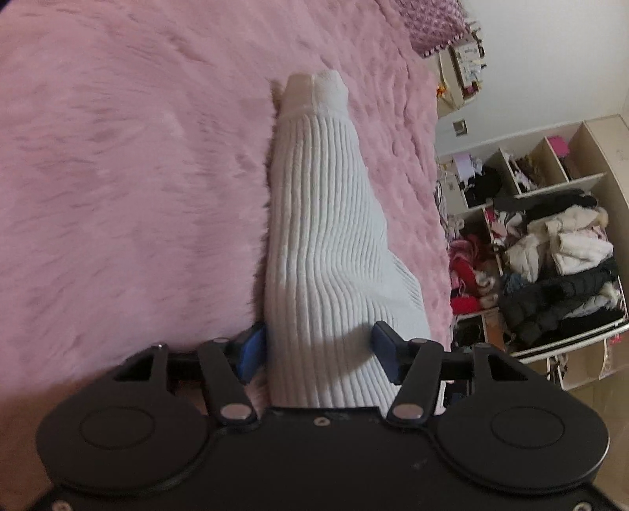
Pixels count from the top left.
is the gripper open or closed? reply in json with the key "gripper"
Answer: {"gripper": "open"}
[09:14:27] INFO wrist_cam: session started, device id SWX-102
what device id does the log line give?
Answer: the device id is SWX-102.
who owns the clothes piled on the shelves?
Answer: i can't tell who owns them from a photo.
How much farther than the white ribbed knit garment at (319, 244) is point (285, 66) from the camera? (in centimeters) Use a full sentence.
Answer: The front-to-back separation from the white ribbed knit garment at (319, 244) back to point (285, 66) is 4.1 cm.
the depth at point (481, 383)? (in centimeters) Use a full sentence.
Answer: From where the picture was taken, point (481, 383) is about 6.8 cm away.
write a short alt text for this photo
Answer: a white ribbed knit item lies on a fluffy pink cover in front of a gripper, with shelves of clothes in the background.
